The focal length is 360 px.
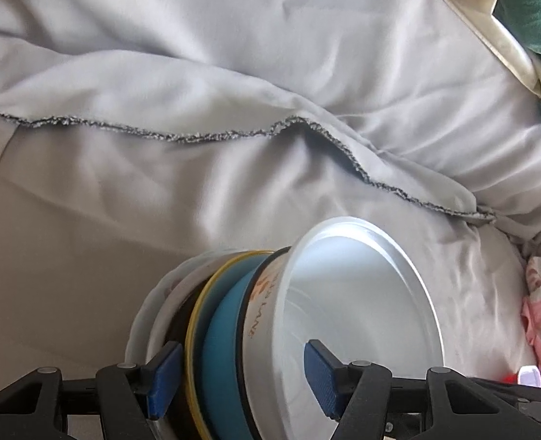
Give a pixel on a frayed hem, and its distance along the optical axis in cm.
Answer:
(193, 137), 36.2 cm

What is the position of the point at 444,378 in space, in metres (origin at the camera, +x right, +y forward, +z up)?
(0.049, 0.084, -0.041)

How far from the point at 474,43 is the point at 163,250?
49.8 cm

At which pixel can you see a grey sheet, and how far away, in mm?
(97, 241), 265 mm

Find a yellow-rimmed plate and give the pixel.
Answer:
[196,328]

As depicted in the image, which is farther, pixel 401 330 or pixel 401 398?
pixel 401 330

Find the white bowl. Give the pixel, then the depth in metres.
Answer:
(363, 328), 0.203 metres

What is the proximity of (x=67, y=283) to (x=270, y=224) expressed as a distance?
0.194 m

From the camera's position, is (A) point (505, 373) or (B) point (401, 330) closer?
(B) point (401, 330)

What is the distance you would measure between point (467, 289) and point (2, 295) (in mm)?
560

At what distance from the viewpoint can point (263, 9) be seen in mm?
381

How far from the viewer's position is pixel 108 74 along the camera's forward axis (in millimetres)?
343

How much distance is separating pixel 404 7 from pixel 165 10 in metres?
0.290

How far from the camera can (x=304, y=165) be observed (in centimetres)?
42.8

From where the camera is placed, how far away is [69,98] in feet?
1.059

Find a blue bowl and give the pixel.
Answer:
(222, 352)

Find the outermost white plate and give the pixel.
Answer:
(145,323)

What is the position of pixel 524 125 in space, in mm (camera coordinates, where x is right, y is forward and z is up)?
(467, 529, 186)

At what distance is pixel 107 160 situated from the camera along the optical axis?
0.309 meters

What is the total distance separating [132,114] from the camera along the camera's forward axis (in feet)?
1.150

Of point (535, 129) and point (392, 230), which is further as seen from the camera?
point (535, 129)

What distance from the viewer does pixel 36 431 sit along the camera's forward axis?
2.08 inches

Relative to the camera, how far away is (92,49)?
36.4 cm
